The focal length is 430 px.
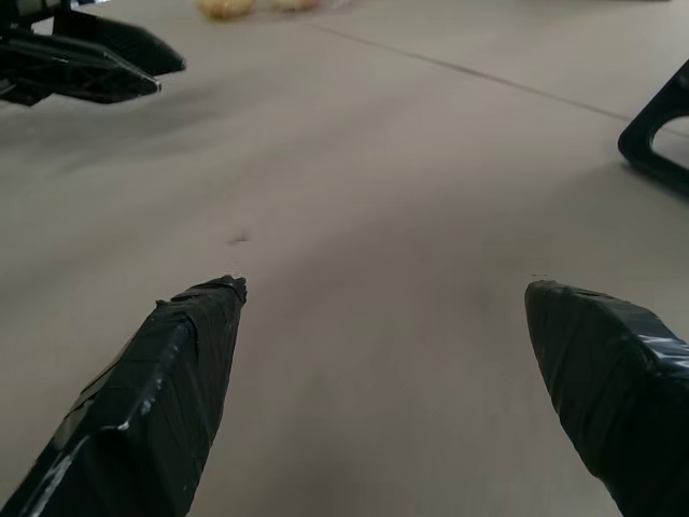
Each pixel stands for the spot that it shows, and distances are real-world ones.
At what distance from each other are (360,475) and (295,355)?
3.5 cm

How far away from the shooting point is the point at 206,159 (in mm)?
226

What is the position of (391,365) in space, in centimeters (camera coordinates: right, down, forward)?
(1.4, 3.0, 11.9)

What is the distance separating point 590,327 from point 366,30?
0.36 meters

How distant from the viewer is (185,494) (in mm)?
66

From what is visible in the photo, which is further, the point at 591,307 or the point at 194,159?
the point at 194,159

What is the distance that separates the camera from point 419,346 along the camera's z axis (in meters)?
0.12

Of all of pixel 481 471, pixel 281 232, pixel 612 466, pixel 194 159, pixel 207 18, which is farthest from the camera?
pixel 207 18

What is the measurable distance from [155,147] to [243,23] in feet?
0.85

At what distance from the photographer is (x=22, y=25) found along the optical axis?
20.4 cm

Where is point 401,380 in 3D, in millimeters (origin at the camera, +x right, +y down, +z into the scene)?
(16, 33, 115)

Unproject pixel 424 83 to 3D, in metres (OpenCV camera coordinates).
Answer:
(0.054, -0.113, 0.273)

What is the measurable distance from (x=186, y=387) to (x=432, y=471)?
64 millimetres

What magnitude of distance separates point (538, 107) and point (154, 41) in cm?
21.5

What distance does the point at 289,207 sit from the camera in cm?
19.1

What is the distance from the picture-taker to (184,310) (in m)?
0.07

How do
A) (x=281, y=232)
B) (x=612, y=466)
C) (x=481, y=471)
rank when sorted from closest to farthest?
(x=612, y=466) < (x=481, y=471) < (x=281, y=232)

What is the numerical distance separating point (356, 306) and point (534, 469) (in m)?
0.07

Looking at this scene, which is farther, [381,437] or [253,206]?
[253,206]

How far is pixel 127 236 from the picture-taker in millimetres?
186

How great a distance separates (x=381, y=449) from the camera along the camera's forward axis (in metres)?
0.10

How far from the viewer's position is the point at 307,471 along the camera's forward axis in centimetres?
9.2

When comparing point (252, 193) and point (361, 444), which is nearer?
point (361, 444)
